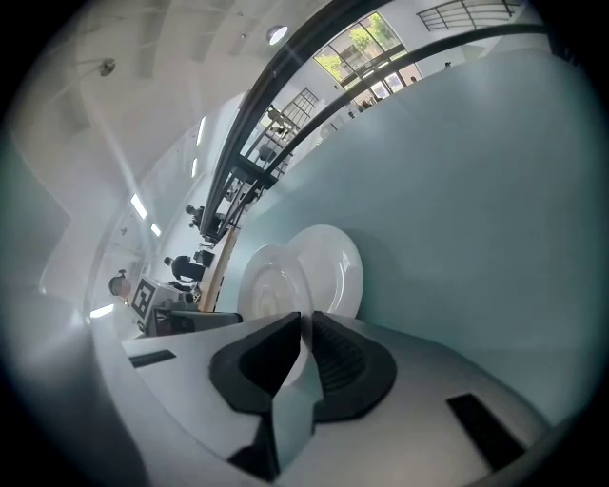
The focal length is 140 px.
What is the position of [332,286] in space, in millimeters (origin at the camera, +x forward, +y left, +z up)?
(150, -28, -47)

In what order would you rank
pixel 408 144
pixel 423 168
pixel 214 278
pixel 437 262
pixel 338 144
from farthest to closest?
pixel 214 278 > pixel 338 144 > pixel 408 144 > pixel 423 168 > pixel 437 262

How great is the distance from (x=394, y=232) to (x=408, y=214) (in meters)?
0.02

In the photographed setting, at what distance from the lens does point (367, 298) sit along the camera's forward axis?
11.9 centimetres

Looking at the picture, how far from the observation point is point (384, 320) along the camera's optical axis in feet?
0.33

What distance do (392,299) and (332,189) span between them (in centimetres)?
18.4

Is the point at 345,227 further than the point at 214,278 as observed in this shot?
No

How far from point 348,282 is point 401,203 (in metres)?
0.10

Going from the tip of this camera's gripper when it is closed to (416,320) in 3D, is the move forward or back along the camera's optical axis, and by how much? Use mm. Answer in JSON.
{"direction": "back", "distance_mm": 24}

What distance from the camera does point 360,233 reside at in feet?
0.51

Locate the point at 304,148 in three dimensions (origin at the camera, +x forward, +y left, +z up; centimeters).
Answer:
(355.2, 6.0, 259.8)

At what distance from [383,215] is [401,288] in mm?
76

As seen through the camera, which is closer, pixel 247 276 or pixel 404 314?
pixel 404 314

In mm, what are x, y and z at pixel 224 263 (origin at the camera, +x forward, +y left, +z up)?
(1038, 647, -166)

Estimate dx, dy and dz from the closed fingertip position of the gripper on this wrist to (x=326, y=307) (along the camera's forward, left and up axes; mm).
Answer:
(42, -30, -18)

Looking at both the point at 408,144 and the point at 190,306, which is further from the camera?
the point at 190,306

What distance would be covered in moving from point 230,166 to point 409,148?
2.588 ft

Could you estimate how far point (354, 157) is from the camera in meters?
0.22

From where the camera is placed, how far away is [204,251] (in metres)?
1.44

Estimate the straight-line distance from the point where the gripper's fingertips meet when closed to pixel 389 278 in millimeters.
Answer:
82

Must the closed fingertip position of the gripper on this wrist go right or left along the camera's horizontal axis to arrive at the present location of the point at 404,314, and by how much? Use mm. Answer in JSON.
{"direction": "right", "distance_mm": 83}

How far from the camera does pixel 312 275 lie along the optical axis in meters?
0.18

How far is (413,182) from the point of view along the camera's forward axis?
0.407ft

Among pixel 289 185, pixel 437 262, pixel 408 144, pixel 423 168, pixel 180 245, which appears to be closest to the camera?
pixel 437 262

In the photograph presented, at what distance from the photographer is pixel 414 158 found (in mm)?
130

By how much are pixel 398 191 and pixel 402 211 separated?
1.07 inches

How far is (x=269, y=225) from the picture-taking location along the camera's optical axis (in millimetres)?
375
